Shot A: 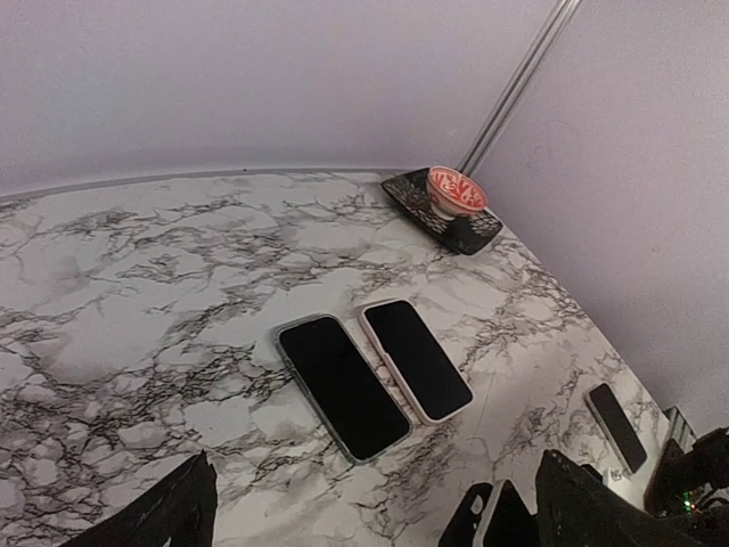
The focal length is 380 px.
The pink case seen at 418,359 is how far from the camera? 40.6 cm.
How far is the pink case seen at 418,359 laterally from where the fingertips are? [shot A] 4.9 cm to the right.
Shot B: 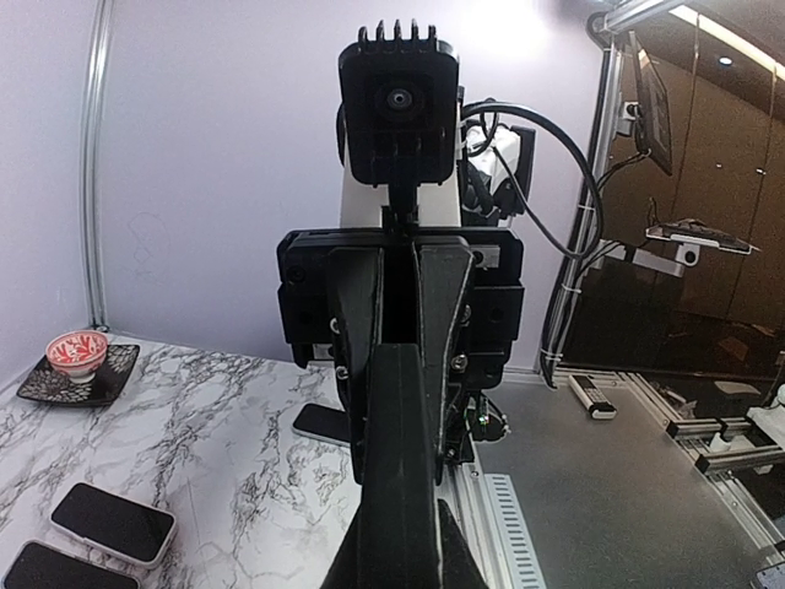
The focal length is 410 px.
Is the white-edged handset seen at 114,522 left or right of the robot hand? Left.
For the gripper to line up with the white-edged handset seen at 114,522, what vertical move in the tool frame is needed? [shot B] 26.6 cm down.
